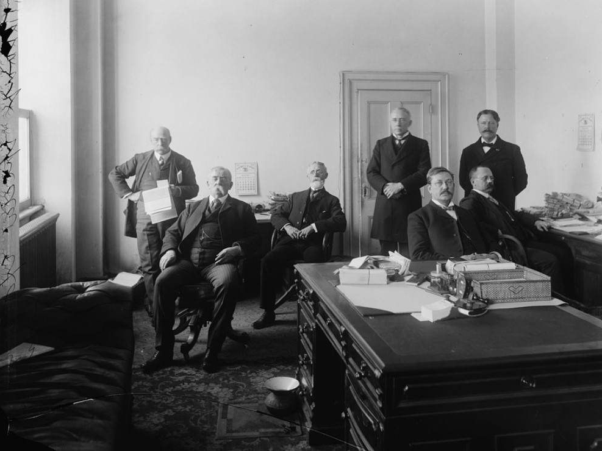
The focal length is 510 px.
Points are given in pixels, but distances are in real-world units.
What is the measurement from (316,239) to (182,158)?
1.19 m

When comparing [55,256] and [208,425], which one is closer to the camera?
[208,425]

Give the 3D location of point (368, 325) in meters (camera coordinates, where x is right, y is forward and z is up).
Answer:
(0.19, 1.42, -0.28)

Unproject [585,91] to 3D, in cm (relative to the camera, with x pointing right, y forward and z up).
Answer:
(110, 197, 52)

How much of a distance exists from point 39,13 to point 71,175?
105 centimetres

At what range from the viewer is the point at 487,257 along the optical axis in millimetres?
2053

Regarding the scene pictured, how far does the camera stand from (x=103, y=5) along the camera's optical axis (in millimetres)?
3695

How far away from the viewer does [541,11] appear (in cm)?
257

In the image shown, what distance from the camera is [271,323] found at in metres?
3.62

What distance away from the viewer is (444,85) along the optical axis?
4758 millimetres

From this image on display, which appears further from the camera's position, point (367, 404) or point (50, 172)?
point (50, 172)

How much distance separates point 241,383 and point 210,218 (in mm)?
1127

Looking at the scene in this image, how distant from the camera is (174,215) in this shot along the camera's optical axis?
12.0 ft

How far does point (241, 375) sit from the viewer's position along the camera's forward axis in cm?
274

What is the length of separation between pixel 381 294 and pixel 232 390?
3.81ft

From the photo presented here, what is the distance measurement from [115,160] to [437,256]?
8.34 feet

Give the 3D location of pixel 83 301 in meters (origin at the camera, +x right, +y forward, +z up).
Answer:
(-0.84, 1.98, -0.29)

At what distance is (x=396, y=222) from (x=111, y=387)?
2.90 meters

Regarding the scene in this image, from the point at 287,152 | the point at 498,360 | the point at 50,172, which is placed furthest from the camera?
the point at 287,152

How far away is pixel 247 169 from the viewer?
466 centimetres

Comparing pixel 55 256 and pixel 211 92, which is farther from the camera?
pixel 211 92

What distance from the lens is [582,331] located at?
4.36ft

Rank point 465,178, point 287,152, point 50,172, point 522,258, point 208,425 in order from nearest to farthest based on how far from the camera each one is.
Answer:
point 208,425 → point 50,172 → point 522,258 → point 465,178 → point 287,152
